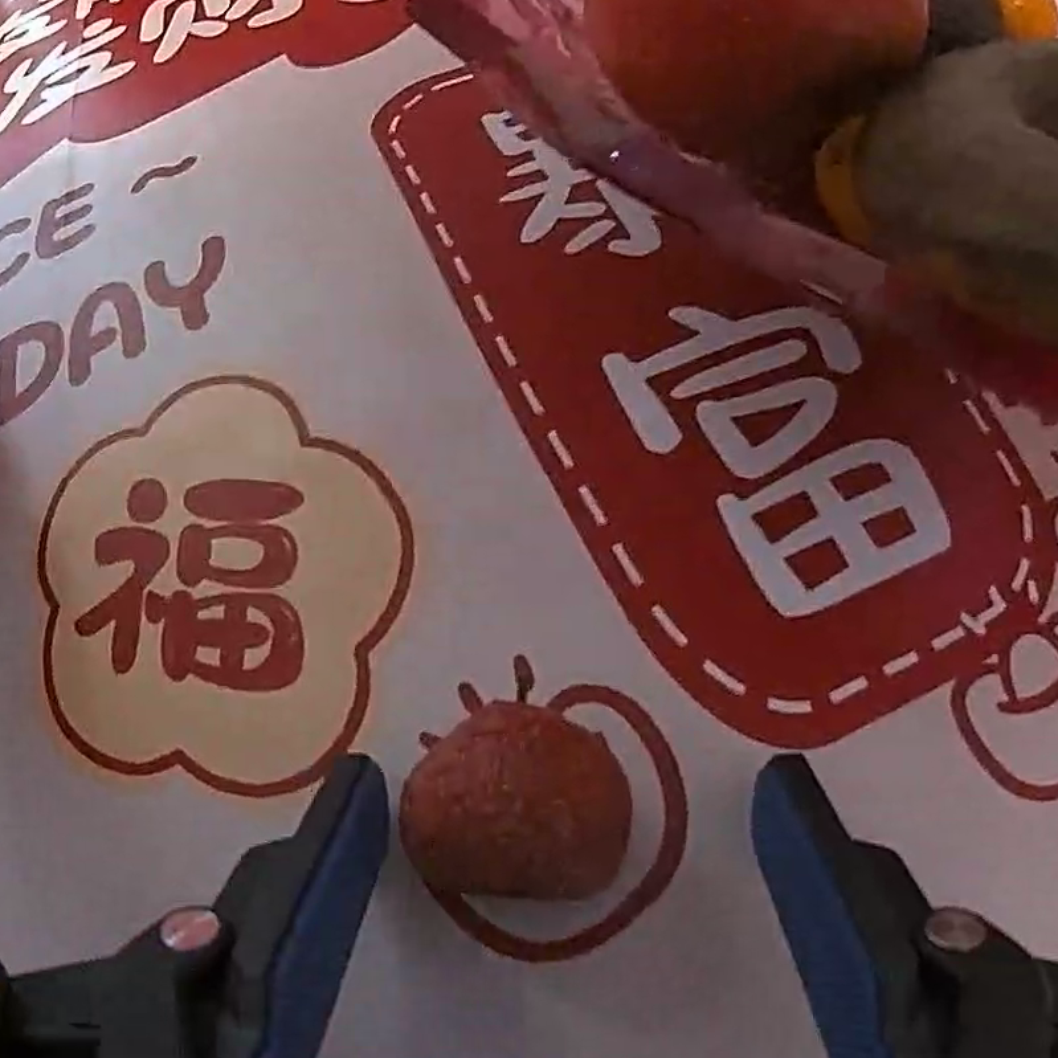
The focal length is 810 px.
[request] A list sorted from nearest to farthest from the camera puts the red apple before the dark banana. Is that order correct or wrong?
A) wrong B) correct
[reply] A
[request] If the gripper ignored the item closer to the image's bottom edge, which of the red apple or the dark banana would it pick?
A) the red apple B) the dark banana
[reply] A
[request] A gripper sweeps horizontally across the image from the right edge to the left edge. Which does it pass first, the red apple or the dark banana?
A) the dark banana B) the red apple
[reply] A
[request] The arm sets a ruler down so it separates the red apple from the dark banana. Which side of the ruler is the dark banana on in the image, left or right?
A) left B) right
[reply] B
